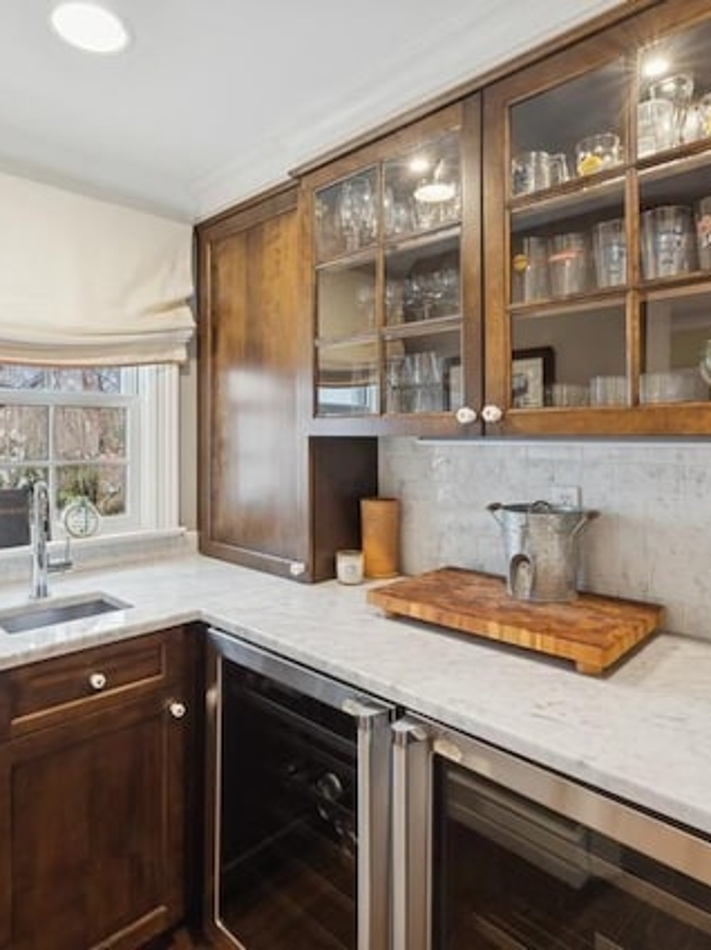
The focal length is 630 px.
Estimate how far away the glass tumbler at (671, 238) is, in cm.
123.8
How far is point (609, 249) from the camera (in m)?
1.31
